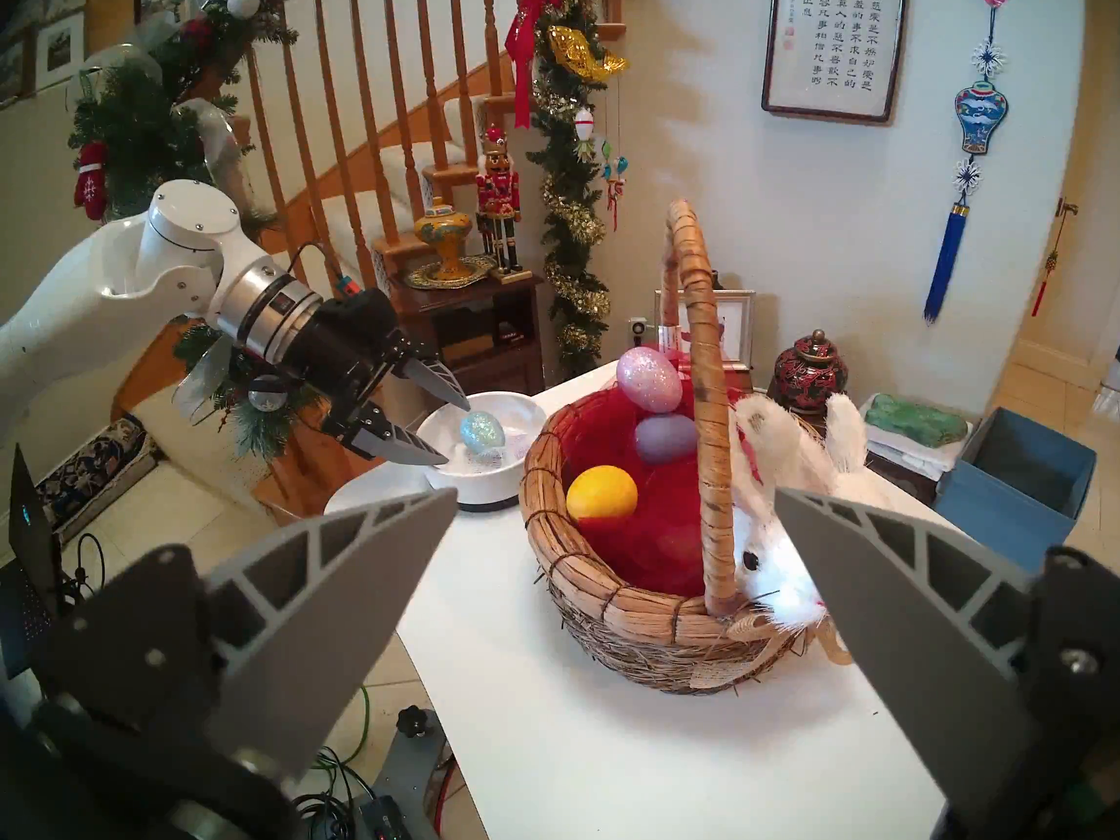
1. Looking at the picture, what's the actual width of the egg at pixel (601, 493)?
around 44 mm
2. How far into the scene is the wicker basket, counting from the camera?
around 226 mm
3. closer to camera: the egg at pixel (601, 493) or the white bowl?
the egg
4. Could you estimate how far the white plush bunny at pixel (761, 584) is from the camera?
around 204 mm
